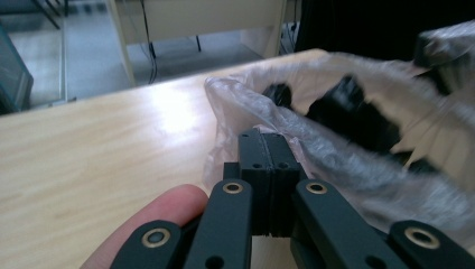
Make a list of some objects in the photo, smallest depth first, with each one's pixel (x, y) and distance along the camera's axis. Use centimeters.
1. black plastic part: [449, 254]; 6.0 cm
2. black plastic part: [132, 253]; 6.2 cm
3. black plastic part: [342, 238]; 6.4 cm
4. black plastic part: [223, 235]; 6.5 cm
5. wooden desk: [71, 174]; 31.6 cm
6. wooden desk: [262, 20]; 180.1 cm

